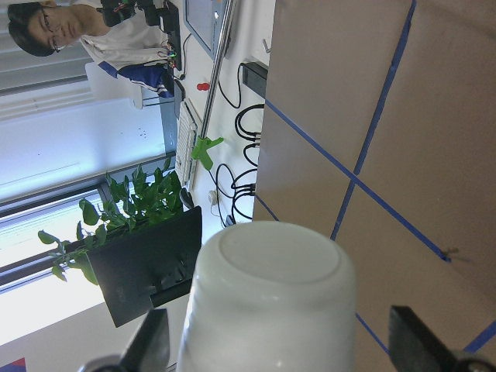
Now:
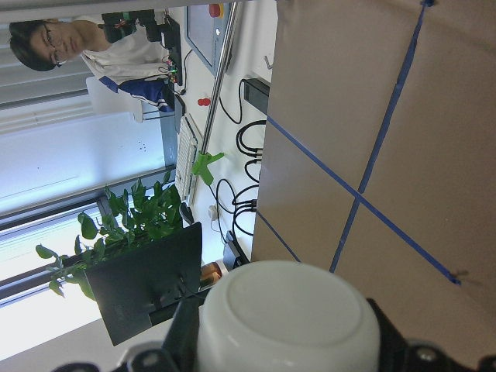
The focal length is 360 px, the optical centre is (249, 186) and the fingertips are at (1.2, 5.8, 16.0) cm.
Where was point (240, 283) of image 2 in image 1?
[232, 238]
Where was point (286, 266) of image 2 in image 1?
[274, 225]
